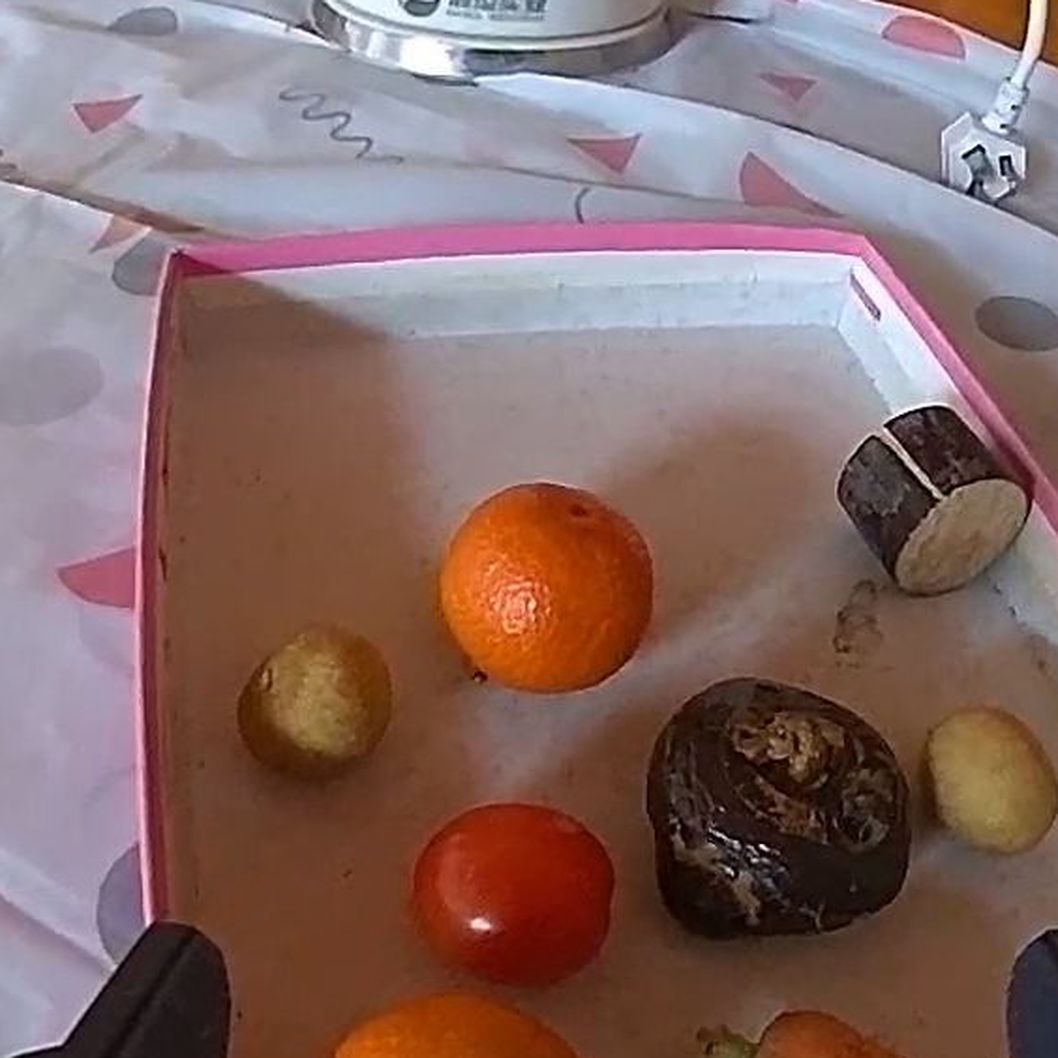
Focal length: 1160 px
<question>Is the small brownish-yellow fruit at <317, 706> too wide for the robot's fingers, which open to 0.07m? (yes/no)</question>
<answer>no</answer>
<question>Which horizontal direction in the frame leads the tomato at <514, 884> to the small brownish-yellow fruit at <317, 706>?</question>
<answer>left</answer>
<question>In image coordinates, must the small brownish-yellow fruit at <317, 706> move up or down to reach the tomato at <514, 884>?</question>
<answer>down</answer>
